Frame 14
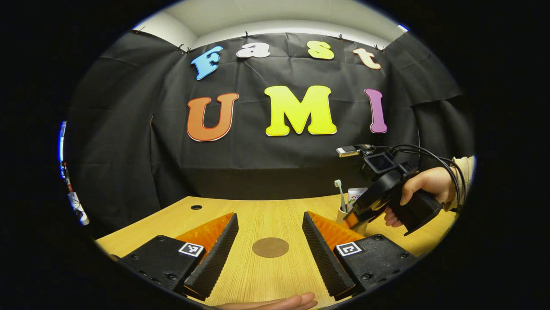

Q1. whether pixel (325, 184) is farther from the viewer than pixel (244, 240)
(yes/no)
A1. Yes

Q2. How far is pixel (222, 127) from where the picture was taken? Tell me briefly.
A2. The depth is 615 mm.

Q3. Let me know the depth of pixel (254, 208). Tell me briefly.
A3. I'd say 522 mm.

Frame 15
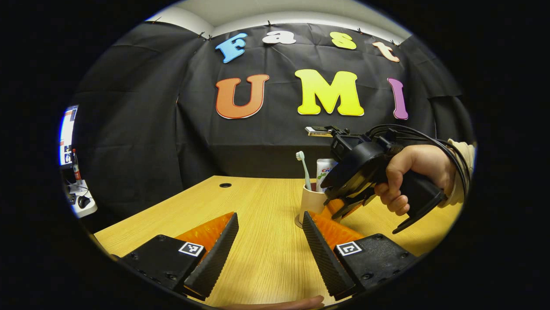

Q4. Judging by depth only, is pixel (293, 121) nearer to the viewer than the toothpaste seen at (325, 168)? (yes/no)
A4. No

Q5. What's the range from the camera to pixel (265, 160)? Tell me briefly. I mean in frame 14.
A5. 621 mm, roughly.

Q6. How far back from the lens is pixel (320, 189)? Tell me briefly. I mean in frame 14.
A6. It's 643 mm away.

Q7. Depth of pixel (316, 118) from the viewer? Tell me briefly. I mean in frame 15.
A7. The camera is 616 mm from pixel (316, 118).

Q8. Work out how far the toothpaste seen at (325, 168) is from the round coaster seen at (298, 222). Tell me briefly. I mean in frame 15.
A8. Straight line: 156 mm.

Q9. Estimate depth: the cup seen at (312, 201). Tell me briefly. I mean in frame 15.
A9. I'd say 248 mm.

